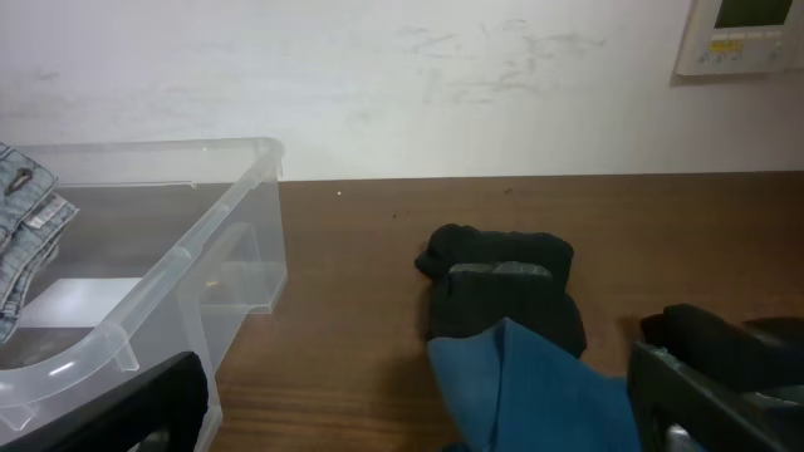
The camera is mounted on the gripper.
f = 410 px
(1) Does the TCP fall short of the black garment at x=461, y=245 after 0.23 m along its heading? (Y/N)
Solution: Y.
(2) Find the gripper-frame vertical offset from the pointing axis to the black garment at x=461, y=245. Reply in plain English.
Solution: Shift 0.115 m down.
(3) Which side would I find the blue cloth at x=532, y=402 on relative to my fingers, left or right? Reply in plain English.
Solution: It's right for the blue cloth at x=532, y=402.
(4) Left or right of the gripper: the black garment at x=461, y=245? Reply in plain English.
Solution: Right, that's it.
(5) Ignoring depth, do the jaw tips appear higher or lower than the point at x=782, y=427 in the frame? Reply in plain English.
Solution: In the frame, the jaw tips appear higher than the point at x=782, y=427.
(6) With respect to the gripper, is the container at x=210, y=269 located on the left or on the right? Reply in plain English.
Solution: left
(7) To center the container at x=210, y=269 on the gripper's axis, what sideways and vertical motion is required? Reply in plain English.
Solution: You'd move 0.131 m left and 0.074 m down.
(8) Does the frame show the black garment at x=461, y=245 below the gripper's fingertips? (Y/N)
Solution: N.
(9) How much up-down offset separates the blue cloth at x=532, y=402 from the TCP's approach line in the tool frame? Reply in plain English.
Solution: Roughly 0.091 m down.
